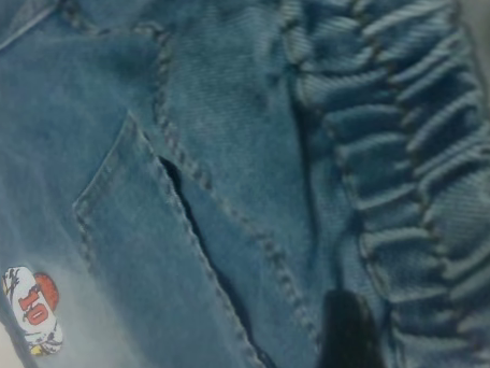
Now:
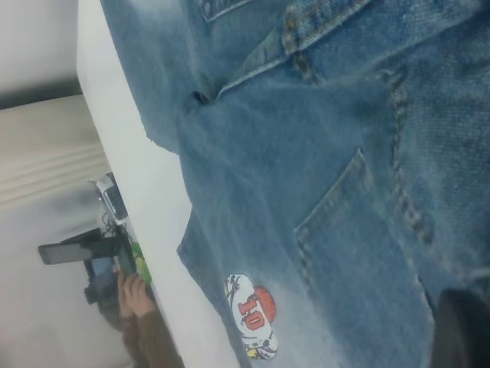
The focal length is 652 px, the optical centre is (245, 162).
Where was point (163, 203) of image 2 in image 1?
out of view
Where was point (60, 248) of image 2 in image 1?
out of view
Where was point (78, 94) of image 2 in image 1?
out of view
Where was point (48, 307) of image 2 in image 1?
out of view
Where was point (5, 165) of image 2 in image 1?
out of view
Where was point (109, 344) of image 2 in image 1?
out of view
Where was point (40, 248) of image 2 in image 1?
out of view
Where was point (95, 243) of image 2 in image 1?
out of view
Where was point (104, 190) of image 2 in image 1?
out of view
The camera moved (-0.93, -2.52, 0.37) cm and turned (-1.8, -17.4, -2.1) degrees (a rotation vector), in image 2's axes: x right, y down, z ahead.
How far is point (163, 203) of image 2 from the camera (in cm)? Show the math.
Match in image 1: out of view, so can't triangulate
Depth by eye ≈ 70.8 cm
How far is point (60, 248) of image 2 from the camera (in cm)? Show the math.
Match in image 1: out of view, so can't triangulate
Depth by eye ≈ 240.6 cm
